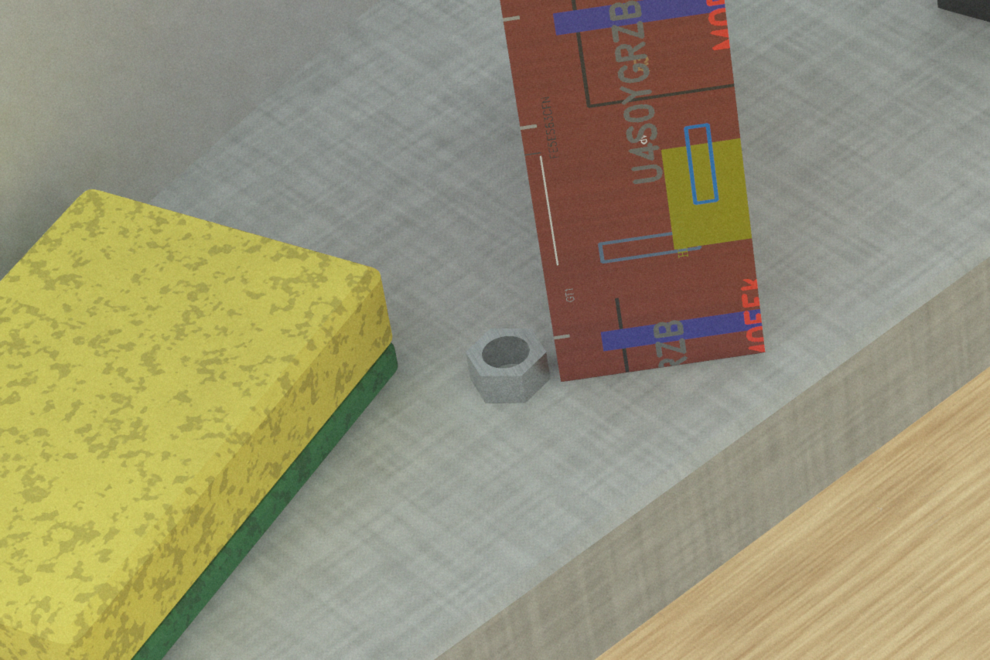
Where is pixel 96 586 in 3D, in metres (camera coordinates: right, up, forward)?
(-0.066, -0.043, 0.691)

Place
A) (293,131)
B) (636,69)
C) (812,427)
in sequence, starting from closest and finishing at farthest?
1. (636,69)
2. (812,427)
3. (293,131)

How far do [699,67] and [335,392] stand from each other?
9.1 centimetres

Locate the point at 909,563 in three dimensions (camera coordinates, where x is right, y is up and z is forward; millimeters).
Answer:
(197, -111, 1982)

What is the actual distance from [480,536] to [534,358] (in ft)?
0.129

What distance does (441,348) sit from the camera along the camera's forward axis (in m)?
0.762

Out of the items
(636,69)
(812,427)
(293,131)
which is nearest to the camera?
(636,69)

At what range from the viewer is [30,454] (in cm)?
71.7

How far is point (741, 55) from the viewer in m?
0.816

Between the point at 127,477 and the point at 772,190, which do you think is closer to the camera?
the point at 127,477

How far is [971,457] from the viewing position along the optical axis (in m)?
2.032

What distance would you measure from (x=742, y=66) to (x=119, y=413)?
160 mm

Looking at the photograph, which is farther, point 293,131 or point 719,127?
point 293,131

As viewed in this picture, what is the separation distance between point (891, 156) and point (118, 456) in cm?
16.6

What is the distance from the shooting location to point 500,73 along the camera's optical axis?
822 millimetres

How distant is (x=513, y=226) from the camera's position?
2.577ft

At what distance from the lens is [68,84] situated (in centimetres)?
77.4

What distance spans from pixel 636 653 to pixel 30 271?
1.227m

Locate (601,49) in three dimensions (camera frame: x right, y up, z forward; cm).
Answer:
(1.8, 4.7, 70.1)

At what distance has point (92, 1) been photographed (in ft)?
2.531

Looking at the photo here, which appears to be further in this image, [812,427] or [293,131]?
[293,131]

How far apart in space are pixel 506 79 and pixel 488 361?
0.087 metres

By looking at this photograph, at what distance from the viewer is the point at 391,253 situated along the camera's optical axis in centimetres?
78.4
